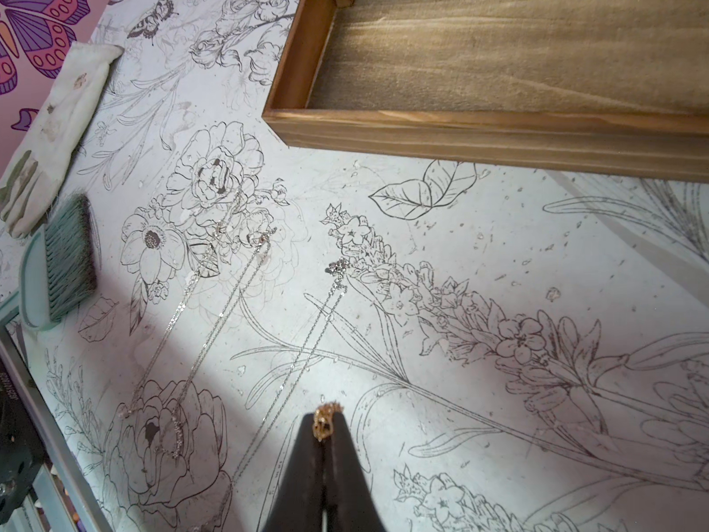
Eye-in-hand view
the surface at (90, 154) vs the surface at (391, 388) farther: surface at (90, 154)
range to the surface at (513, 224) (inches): 7
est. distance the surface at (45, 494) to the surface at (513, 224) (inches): 17
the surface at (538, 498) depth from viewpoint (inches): 6
